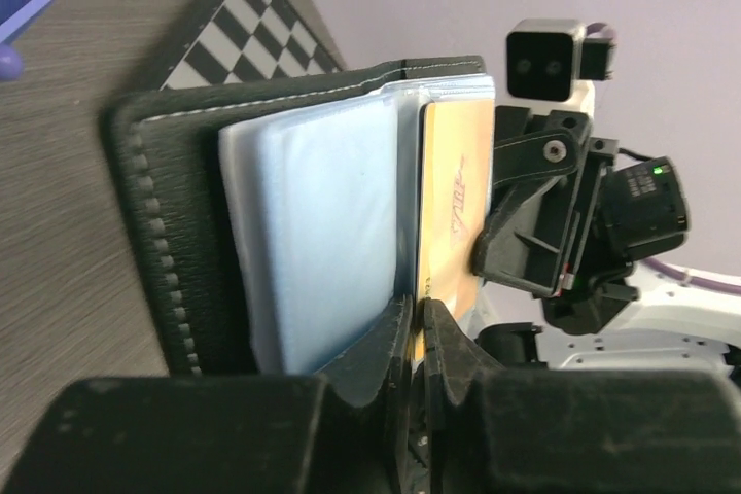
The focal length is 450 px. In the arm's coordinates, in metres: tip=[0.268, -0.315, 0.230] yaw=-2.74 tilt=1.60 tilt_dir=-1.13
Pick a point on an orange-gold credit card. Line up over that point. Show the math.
Orange-gold credit card: at (458, 120)
Going straight down, the gripper lands at: (79, 431)
Offset right in the image ≈ -0.031 m, ignoring height (the point only appears right of the landing spot because of the viewpoint)
Offset up in the image ≈ 0.038 m
Image right, in the arm's axes = (cos(yaw), sin(yaw)) = (cos(-2.74), sin(-2.74)) = (-0.920, -0.391)
Image up, in the arm's axes = (-sin(yaw), cos(yaw)) = (0.391, -0.920)
Move = offset right · image right + offset up · image up = -0.031 · (-0.920, -0.391) + 0.038 · (0.391, -0.920) = (0.043, -0.023) m
New position = tip + move = (0.268, -0.315) + (0.043, -0.023) = (0.311, -0.338) m
Distance to move = √(0.043² + (-0.023)²) = 0.049 m
Lined up already (within 0.02 m)? 0.049 ≥ 0.02, so no
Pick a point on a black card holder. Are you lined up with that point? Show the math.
Black card holder: at (162, 126)
Going straight down, the gripper lands at: (79, 431)
Offset right in the image ≈ -0.092 m, ignoring height (the point only appears right of the landing spot because of the viewpoint)
Offset up in the image ≈ -0.026 m, ignoring height (the point only appears above the landing spot because of the viewpoint)
Image right, in the arm's axes = (cos(yaw), sin(yaw)) = (cos(-2.74), sin(-2.74)) = (-0.920, -0.391)
Image up, in the arm's axes = (-sin(yaw), cos(yaw)) = (0.391, -0.920)
Move = offset right · image right + offset up · image up = -0.092 · (-0.920, -0.391) + (-0.026) · (0.391, -0.920) = (0.074, 0.060) m
New position = tip + move = (0.268, -0.315) + (0.074, 0.060) = (0.342, -0.255) m
Distance to move = √(0.074² + 0.060²) = 0.095 m
Lined up (within 0.02 m)? 0.095 ≥ 0.02, so no
